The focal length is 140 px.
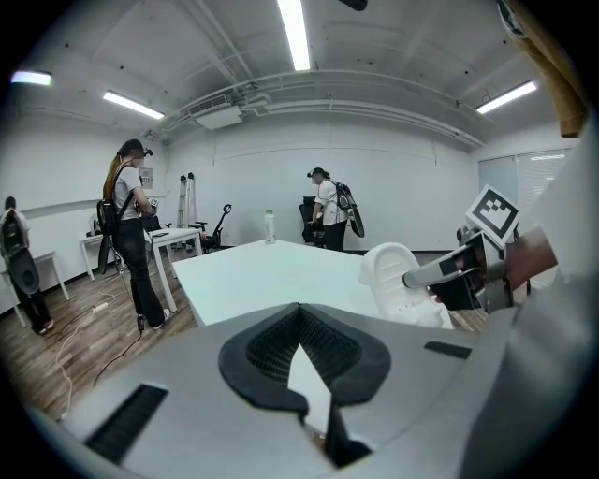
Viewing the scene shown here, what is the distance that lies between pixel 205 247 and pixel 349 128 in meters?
3.716

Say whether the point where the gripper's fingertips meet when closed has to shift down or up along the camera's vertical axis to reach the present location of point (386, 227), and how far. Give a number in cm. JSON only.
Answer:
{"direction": "up", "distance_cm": 24.8}

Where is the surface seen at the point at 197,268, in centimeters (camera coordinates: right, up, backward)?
(-37.8, -11.7, -46.0)

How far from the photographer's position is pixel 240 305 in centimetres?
28.7

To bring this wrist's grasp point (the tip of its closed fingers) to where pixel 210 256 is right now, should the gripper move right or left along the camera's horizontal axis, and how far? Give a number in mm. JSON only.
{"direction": "left", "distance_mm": 403}

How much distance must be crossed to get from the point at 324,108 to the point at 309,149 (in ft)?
2.738

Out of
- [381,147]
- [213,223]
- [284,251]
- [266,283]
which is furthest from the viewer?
[213,223]

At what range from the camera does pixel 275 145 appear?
2.627 meters

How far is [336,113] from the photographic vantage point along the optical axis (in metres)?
2.346

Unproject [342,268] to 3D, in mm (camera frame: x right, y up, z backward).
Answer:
(156, -109, -479)

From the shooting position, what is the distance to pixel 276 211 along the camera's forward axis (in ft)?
9.523

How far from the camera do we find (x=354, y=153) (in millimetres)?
2483

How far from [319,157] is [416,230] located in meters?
2.614

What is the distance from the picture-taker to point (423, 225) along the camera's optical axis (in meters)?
2.540

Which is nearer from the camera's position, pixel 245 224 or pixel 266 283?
pixel 266 283

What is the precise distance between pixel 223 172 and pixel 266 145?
115.5 cm

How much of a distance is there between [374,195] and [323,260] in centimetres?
268.2

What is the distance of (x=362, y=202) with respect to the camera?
2651 mm

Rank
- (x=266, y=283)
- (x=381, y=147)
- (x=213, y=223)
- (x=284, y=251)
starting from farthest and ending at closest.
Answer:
(x=213, y=223), (x=381, y=147), (x=284, y=251), (x=266, y=283)

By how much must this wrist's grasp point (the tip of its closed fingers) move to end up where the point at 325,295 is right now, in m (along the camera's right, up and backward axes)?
(0.062, -0.094, -0.228)

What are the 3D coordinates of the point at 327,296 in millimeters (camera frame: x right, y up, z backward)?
(74, -148, -334)

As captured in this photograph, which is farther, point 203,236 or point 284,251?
point 203,236

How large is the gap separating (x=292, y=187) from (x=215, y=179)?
72.66 inches

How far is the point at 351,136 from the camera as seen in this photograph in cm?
241.4

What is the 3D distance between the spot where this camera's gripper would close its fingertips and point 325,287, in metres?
0.281

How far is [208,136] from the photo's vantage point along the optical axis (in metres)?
2.703
